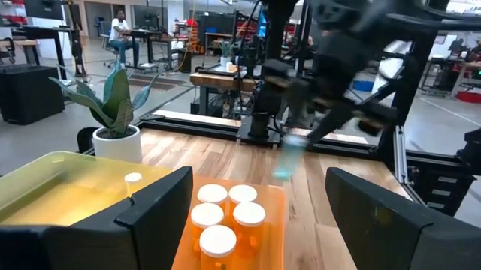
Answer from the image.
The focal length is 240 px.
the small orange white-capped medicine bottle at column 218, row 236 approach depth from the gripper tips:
150 mm
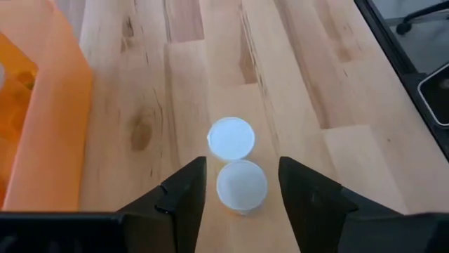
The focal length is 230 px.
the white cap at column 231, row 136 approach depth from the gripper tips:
22 mm
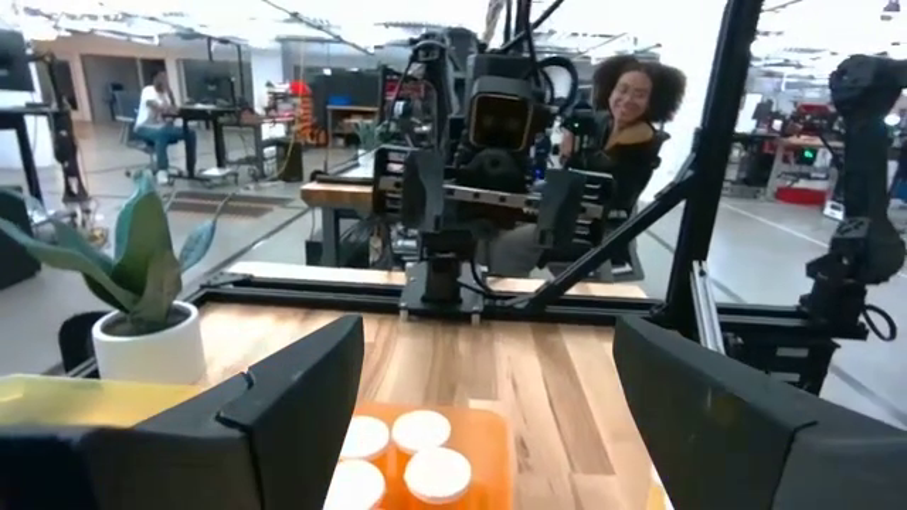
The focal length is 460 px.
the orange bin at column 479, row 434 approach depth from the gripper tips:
223 mm
